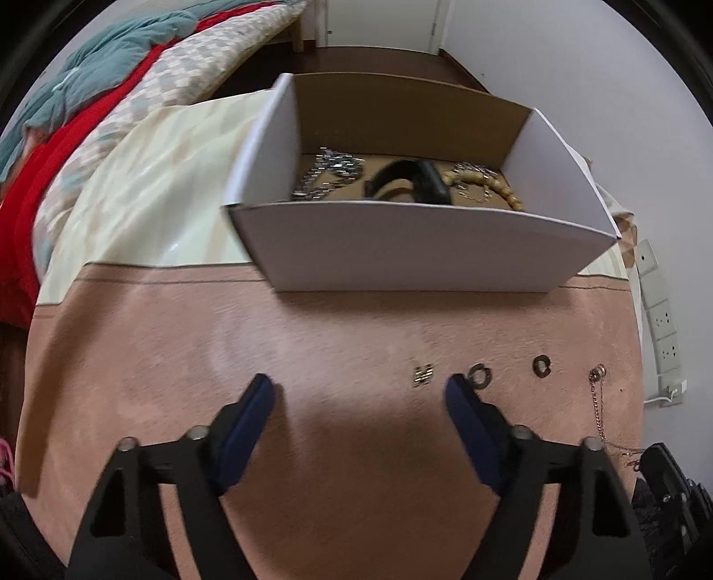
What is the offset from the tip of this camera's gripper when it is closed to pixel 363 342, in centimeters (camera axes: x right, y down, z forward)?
(0.3, -1.4, 0.7)

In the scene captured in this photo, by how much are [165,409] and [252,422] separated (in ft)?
0.250

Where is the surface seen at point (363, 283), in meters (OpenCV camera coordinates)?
(0.003, -0.010, 0.137)

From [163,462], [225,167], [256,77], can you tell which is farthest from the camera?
[256,77]

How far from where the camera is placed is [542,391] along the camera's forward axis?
0.130m

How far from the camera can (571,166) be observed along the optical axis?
0.114 meters

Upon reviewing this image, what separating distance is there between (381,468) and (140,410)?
0.139m

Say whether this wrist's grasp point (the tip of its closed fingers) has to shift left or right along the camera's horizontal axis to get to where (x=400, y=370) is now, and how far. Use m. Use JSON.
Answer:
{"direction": "right", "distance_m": 0.022}

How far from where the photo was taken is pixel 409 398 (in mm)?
128

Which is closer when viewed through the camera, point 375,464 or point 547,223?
point 547,223

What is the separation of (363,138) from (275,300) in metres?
0.133

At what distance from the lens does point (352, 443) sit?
0.388 ft

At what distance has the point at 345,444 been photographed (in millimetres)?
118

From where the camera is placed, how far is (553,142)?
0.124 m

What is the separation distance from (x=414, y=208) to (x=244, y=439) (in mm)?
94

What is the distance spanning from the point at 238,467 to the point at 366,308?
9.9cm

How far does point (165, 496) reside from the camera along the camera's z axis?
9.5 centimetres

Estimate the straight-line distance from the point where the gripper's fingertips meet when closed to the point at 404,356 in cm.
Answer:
2.6

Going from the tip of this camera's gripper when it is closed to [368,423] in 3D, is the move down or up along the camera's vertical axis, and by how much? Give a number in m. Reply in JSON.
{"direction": "down", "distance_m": 0.023}

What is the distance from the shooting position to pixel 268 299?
14.3 centimetres

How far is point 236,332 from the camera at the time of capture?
0.135 metres

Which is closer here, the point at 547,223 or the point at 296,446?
the point at 547,223

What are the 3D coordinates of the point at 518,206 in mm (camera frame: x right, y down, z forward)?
(121, -72, 172)

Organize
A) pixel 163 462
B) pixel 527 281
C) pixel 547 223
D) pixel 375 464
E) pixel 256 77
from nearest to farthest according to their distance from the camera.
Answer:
1. pixel 163 462
2. pixel 547 223
3. pixel 375 464
4. pixel 527 281
5. pixel 256 77

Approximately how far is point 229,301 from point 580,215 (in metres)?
0.213

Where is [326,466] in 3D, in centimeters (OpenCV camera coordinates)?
(-1.5, 7.8, 11.3)
